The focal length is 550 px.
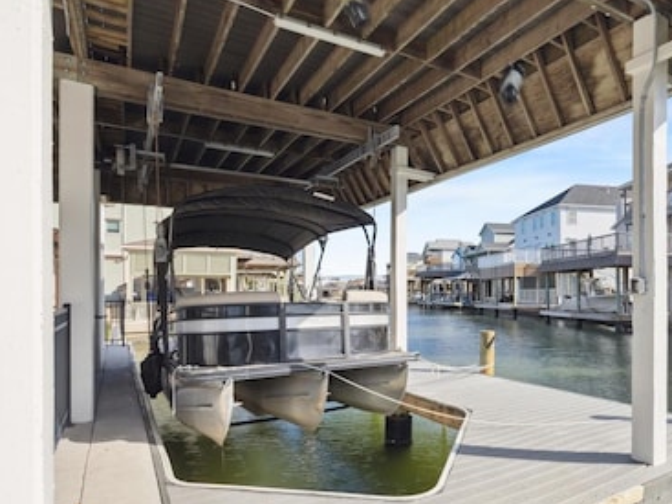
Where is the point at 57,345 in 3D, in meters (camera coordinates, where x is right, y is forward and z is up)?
(-2.16, 4.76, -0.76)

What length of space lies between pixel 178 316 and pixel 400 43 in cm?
314

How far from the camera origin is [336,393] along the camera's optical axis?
19.3 feet

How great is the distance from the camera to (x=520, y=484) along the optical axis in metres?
3.61

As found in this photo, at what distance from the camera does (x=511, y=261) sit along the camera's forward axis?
34.5 metres

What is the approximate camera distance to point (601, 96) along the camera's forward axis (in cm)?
502

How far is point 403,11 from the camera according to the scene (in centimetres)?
492

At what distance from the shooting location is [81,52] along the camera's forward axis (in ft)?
18.1

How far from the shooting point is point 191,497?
12.0 feet

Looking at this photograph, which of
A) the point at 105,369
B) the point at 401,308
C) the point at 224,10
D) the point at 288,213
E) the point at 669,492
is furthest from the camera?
the point at 105,369

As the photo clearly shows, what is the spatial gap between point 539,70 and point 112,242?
946 inches

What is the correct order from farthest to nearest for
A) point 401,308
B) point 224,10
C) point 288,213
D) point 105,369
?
point 105,369, point 401,308, point 288,213, point 224,10

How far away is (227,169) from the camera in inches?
392

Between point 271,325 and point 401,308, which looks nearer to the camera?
point 271,325

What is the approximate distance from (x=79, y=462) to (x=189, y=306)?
1421mm

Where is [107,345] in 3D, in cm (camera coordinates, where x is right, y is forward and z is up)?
(-504, 1334, -215)

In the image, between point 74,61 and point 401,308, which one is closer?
point 74,61

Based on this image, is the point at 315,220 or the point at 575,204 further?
the point at 575,204

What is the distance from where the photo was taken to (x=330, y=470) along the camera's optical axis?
648 cm

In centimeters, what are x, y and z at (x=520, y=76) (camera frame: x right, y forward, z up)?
(183, 533, 172)

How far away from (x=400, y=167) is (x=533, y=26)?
2817 millimetres

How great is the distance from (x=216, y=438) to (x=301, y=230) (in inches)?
106

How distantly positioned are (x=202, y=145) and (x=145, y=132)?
30.5 inches
